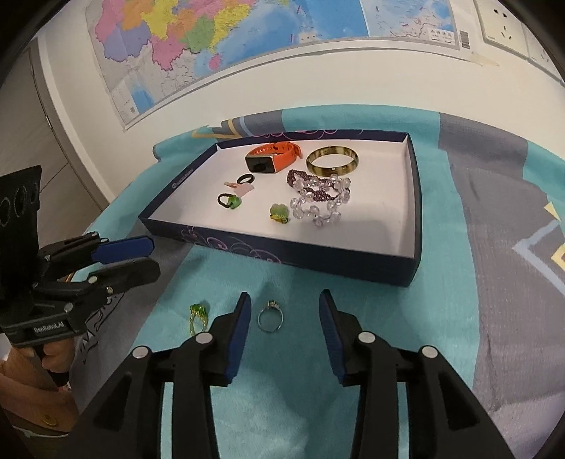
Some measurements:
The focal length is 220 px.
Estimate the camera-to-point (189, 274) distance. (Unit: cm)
Around 18.6 centimeters
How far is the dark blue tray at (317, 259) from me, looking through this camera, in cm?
Around 14.0 centimeters
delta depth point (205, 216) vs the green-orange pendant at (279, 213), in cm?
Around 4.4 centimeters
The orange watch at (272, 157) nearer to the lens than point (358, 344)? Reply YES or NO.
NO
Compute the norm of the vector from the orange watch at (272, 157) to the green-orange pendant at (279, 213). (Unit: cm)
Around 8.9 centimeters
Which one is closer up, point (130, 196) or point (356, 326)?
Point (356, 326)
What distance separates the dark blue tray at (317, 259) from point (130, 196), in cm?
Around 46.0 centimeters
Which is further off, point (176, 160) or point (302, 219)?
Point (176, 160)
